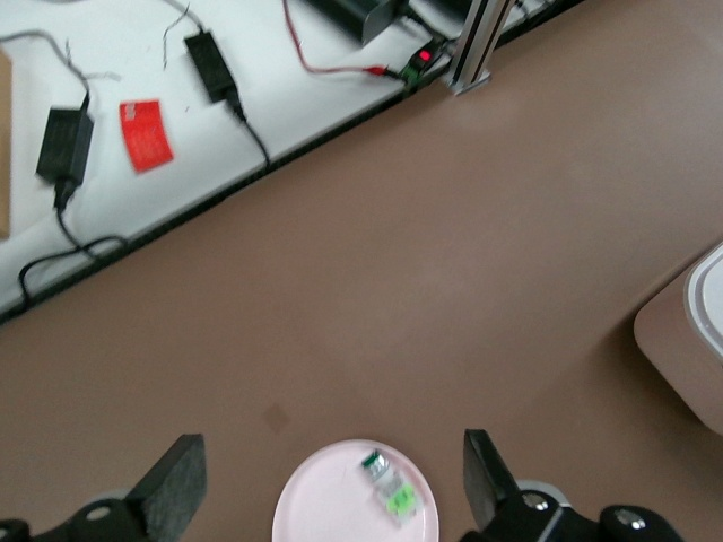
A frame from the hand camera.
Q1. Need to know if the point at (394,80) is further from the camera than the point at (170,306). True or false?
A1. True.

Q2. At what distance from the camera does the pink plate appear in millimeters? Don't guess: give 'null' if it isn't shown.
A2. Roughly 499 millimeters from the viewpoint.

